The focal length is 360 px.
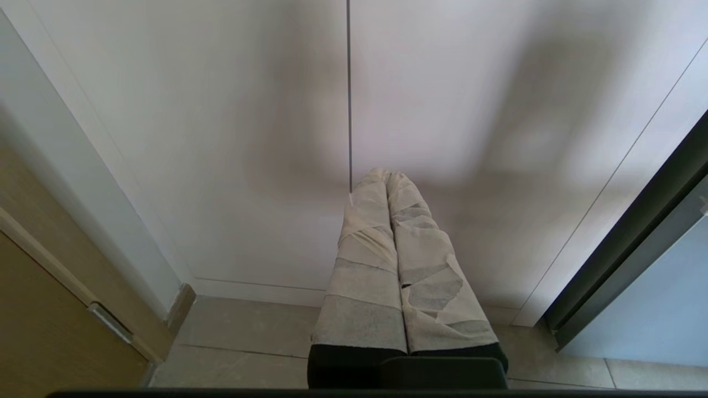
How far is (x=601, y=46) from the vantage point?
437 mm

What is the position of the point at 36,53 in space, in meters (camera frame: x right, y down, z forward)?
(-0.453, -0.214, 0.518)

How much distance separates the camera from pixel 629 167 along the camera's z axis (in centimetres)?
58.0

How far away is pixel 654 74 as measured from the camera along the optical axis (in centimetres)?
46.1

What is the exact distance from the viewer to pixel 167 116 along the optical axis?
59.1cm

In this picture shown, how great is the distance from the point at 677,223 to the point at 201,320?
111.9cm

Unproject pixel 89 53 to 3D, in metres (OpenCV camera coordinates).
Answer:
(-0.377, -0.214, 0.516)

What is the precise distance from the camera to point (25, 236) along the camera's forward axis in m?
0.529

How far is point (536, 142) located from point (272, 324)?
84.0 centimetres

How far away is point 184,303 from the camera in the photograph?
1023mm

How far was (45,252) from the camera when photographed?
561mm

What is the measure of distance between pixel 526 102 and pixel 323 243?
1.666 ft

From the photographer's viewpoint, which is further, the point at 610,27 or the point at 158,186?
the point at 158,186

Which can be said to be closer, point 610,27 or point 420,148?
point 610,27

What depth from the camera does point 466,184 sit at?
637 mm

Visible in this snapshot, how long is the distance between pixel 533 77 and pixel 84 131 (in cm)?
72.3

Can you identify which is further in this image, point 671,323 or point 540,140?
point 671,323

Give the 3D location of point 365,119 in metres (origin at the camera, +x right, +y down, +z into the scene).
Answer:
(0.022, -0.129, 0.565)

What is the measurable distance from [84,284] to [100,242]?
0.082 m

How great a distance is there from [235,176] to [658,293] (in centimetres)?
84.5

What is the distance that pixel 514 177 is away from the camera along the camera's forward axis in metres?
0.607
